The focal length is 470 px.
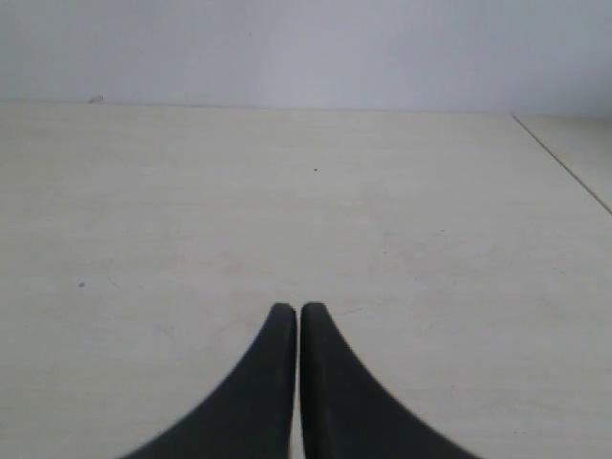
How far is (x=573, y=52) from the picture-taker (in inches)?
25.76

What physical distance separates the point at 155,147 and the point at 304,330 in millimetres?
500

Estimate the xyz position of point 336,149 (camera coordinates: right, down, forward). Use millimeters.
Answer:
(39, -74, 580)

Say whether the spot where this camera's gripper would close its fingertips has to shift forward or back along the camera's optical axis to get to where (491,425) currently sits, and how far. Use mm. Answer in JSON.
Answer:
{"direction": "forward", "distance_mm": 164}

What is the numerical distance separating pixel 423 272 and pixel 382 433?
34.5 centimetres

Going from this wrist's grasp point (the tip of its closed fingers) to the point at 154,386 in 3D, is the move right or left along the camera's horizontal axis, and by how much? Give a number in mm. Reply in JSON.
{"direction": "left", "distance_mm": 92}

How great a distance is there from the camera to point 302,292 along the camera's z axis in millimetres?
370

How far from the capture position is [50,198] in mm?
456

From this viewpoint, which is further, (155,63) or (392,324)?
(155,63)

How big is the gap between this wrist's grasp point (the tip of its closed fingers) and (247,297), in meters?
0.246

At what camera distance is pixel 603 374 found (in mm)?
320

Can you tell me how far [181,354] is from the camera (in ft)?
1.029

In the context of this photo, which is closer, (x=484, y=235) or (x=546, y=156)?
(x=484, y=235)

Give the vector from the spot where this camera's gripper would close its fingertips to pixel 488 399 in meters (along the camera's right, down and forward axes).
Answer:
(0.116, 0.087, 0.179)

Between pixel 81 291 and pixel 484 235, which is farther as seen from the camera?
pixel 484 235

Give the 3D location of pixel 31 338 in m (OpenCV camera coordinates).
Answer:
(-0.183, 0.086, 0.319)

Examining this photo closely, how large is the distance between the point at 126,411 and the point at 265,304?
117 mm

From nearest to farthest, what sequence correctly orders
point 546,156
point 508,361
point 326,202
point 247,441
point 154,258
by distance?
point 247,441 → point 508,361 → point 154,258 → point 326,202 → point 546,156

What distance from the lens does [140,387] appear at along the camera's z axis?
0.292 m

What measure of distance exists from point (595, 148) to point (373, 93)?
0.299m

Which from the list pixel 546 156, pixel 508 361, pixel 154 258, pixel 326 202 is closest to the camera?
pixel 508 361

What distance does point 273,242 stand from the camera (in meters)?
0.420

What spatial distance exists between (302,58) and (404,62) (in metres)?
0.140

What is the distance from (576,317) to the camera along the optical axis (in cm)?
36.2

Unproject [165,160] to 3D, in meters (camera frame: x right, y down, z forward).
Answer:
(-0.157, -0.056, 0.534)

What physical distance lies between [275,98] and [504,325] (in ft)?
1.471

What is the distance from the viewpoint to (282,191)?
1.612 feet
